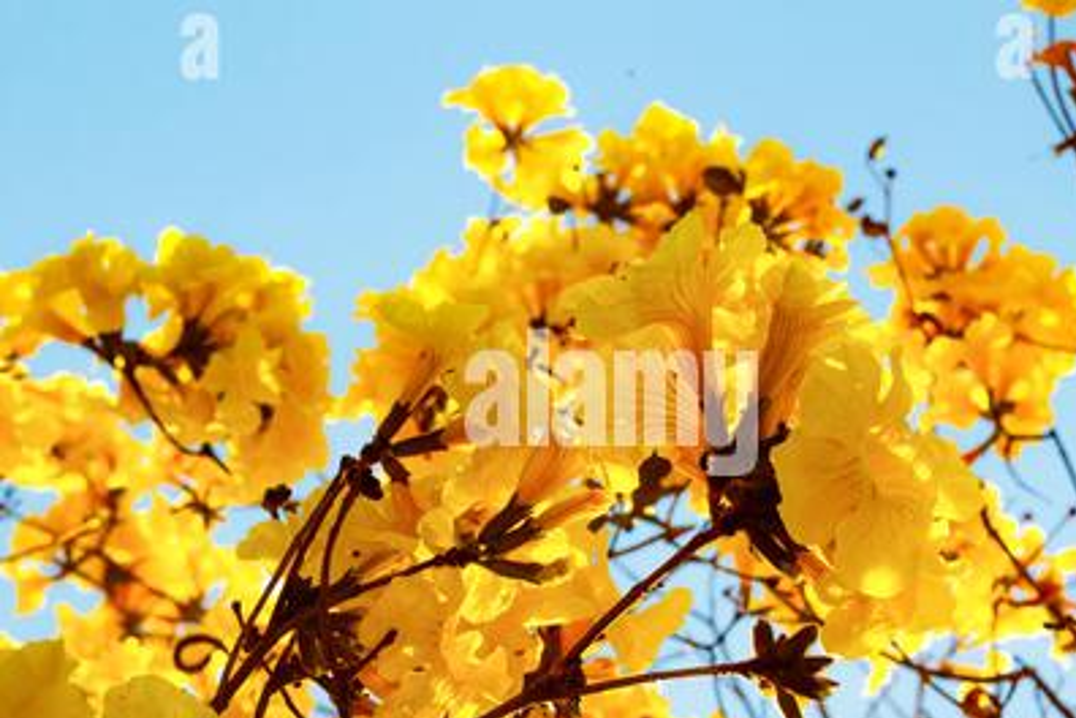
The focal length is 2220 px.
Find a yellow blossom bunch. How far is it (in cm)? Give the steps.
Location: (984, 322)
Endpoints: (919, 216), (1044, 428)
Size in pixels = √((1044 − 919)² + (428 − 216)²) = 246 px
Real size ≈ 14.0 cm
Depth = focal length × real size ÷ size in pixels = 2220 × 14.0 ÷ 246 = 126.3 cm
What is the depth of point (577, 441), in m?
0.675
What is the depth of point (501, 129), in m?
1.426
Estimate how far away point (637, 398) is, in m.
0.660
